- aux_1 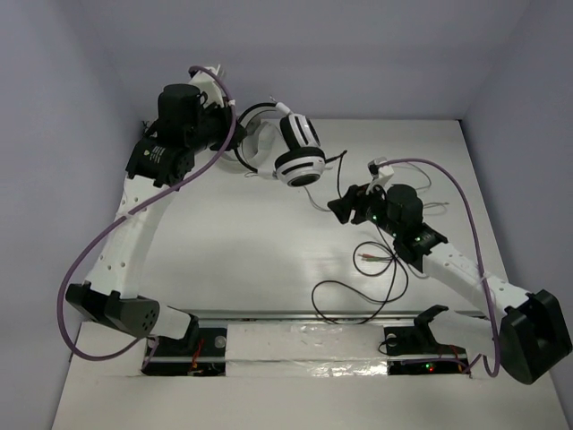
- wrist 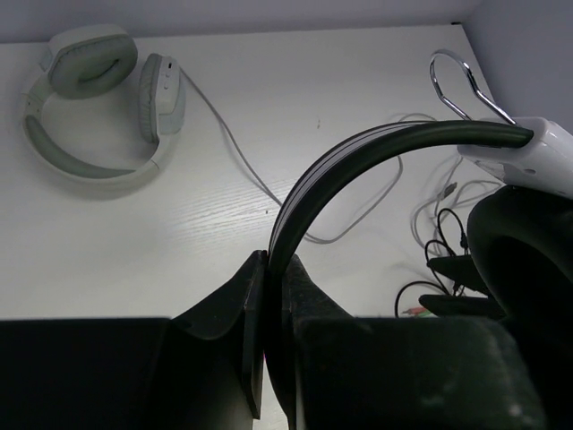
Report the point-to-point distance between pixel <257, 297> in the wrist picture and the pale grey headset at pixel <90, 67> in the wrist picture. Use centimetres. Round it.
Approx. 47 centimetres.
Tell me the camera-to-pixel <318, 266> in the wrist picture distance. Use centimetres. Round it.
Approx. 55 centimetres.
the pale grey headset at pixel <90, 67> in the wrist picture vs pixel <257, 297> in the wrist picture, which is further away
The pale grey headset at pixel <90, 67> in the wrist picture.
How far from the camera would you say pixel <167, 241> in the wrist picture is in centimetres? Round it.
Approx. 48 centimetres.
